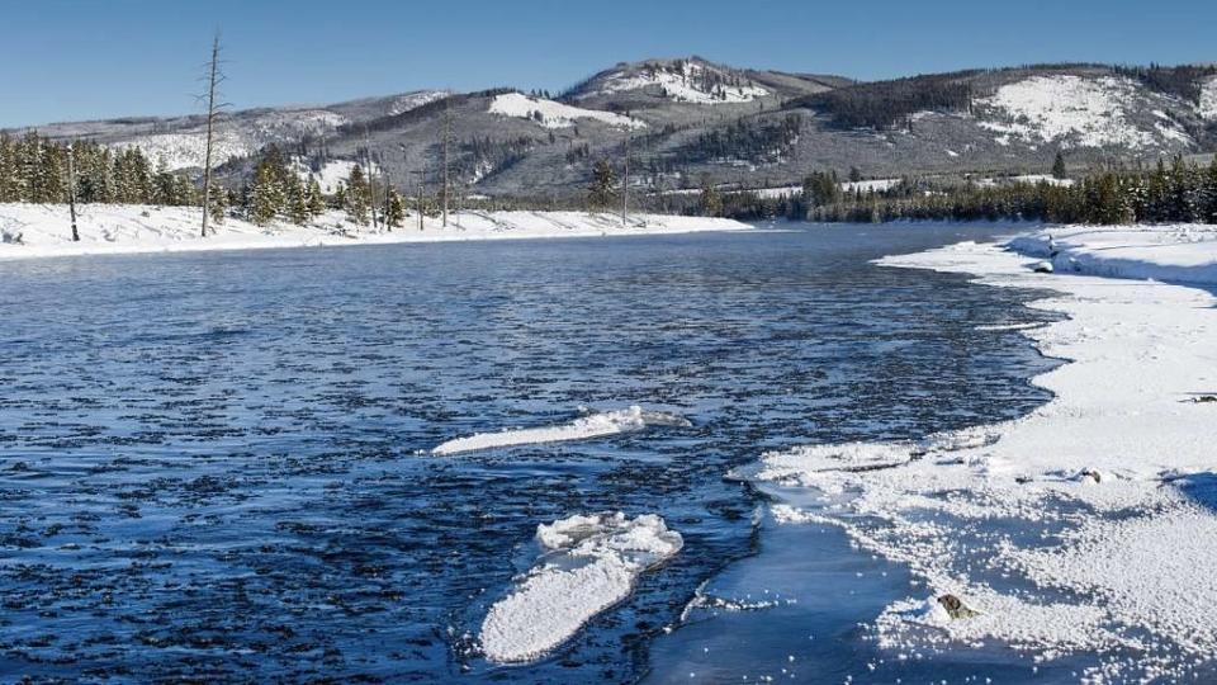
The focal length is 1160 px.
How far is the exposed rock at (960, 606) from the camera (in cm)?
807.0
